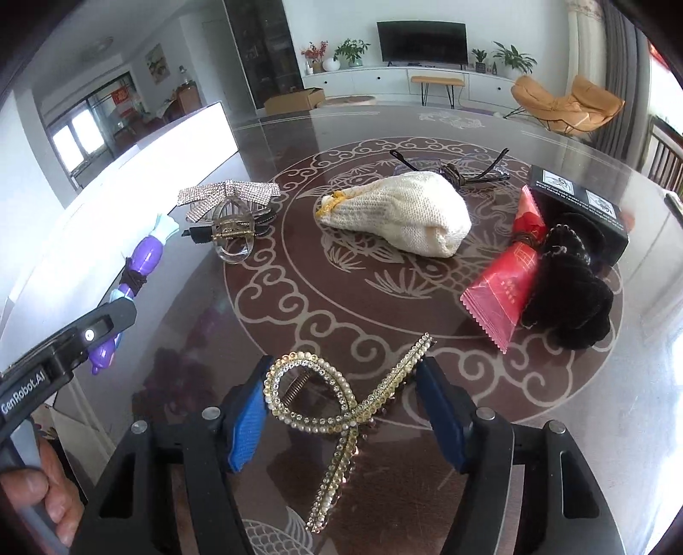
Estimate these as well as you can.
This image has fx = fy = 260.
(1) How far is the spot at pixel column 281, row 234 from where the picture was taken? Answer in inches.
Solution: Estimated at 8.1 in.
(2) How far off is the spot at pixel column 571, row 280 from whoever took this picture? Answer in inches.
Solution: Looks like 3.8 in.
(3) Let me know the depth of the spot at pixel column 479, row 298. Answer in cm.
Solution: 11.5 cm or so.
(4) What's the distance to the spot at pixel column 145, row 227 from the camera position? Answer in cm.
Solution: The spot at pixel column 145, row 227 sits about 25.6 cm away.
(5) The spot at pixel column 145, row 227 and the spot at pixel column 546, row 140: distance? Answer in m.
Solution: The distance is about 0.616 m.
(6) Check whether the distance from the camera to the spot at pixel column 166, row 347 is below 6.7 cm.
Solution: no
